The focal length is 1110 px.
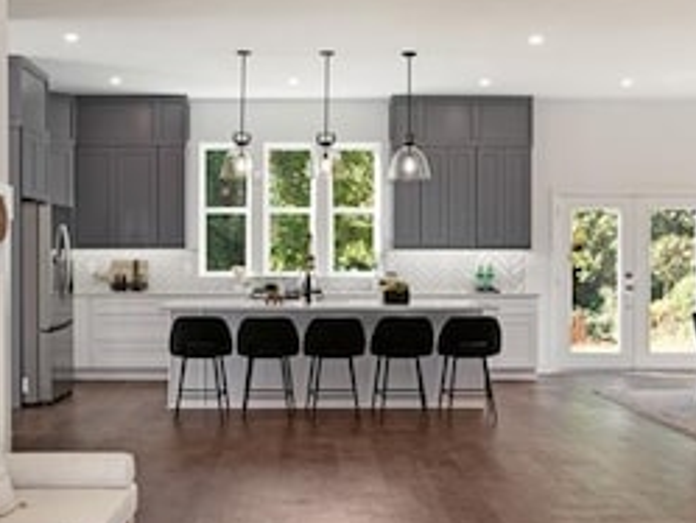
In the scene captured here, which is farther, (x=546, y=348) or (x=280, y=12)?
(x=546, y=348)

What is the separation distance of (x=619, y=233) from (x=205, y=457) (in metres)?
6.80

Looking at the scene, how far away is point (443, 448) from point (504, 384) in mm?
3712

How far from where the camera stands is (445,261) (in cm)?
1209

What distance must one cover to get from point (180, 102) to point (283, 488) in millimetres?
6257

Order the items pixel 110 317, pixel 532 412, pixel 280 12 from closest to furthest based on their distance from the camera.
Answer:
pixel 280 12 → pixel 532 412 → pixel 110 317

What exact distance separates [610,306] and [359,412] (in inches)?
175

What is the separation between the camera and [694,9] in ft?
25.8

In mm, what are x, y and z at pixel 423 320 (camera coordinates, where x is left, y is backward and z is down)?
(-608, -9093, 478)

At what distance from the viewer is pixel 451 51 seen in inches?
368

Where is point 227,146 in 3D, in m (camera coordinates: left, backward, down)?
(1.31, -12.01, -1.24)

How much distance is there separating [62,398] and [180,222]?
8.24ft

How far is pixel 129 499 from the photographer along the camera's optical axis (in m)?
4.10

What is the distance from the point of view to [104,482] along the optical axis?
414 cm

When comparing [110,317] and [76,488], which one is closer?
[76,488]

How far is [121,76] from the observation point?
10.4 meters

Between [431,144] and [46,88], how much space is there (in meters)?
3.99

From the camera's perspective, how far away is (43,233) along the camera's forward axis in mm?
9622

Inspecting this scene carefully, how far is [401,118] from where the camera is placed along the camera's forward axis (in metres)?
11.9

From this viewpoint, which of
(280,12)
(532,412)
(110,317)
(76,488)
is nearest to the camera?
(76,488)

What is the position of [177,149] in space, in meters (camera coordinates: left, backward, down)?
(1.79, -11.61, -1.17)

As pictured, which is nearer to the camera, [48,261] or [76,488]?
[76,488]

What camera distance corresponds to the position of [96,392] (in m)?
10.4
